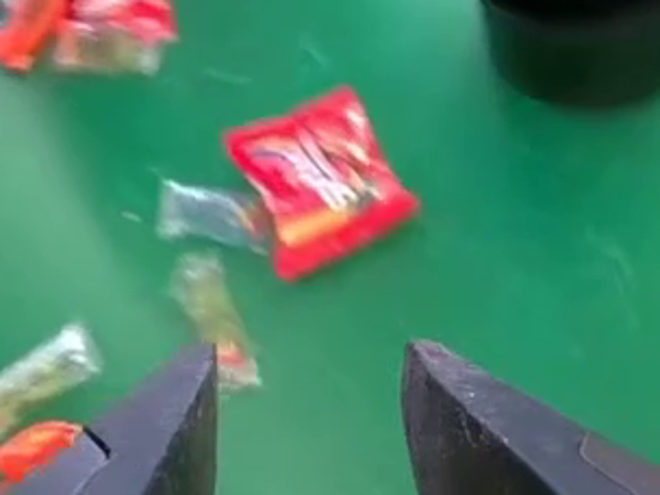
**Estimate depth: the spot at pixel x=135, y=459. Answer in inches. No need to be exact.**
3 inches

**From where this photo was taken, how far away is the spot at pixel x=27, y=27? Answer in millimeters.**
473 millimeters

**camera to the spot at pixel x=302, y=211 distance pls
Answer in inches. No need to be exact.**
14 inches

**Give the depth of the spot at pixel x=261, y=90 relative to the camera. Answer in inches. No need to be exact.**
17 inches

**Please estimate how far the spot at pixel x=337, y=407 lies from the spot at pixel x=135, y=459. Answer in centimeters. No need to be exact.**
27 centimeters

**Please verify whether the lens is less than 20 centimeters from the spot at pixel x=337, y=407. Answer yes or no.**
no

